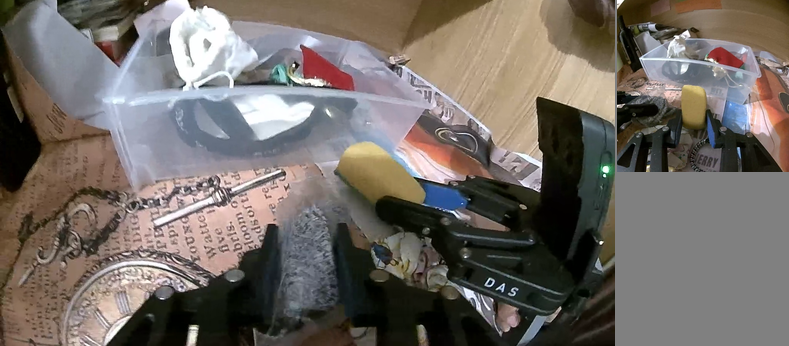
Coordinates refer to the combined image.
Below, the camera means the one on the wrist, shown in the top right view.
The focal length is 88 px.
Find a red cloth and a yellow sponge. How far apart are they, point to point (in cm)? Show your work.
Red cloth: pixel (725, 56), depth ≈ 18.8 cm
Yellow sponge: pixel (693, 106), depth ≈ 10.8 cm
Difference in the image plane ≈ 12.5 cm
Depth difference = 18.8 - 10.8 = 8.0 cm
Distance = √(difference in the image plane² + depth difference²) = √(12.5² + 8.0²) = 14.8 cm
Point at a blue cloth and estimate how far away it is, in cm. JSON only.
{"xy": [735, 117], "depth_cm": 13.0}
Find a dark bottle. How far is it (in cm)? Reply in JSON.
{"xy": [626, 43], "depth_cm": 24.0}
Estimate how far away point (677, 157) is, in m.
0.08
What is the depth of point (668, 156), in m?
0.08
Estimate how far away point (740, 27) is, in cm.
23.2
